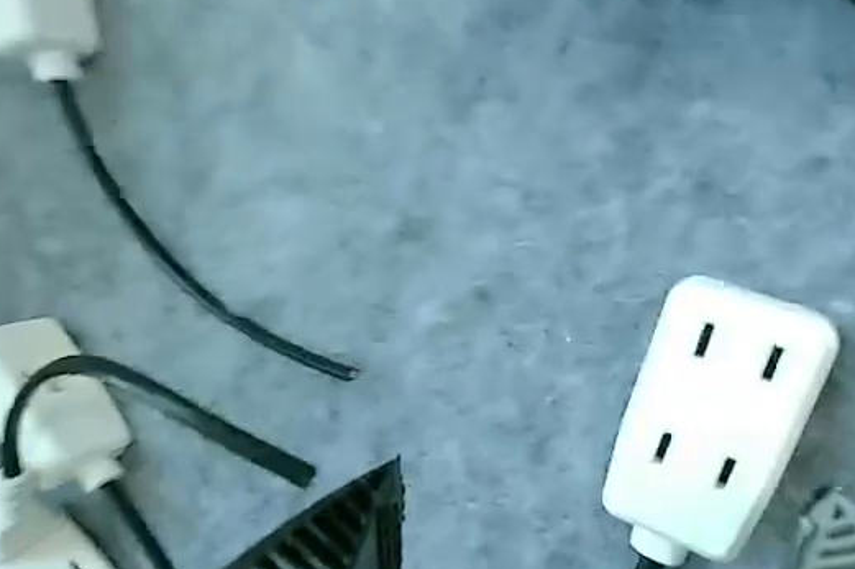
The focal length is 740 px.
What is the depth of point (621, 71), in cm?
15.1
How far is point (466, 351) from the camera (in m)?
0.176
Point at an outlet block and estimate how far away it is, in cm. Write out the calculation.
Pixel: (717, 418)
Opposite edges: (668, 544), (763, 296)
Apparent size = √((763 − 668)² + (544 − 296)²) = 266 px
Real size ≈ 5.1 cm
Depth = focal length × real size / apparent size = 740 × 5.1 / 266 = 14.2 cm
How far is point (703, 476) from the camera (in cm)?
14.0
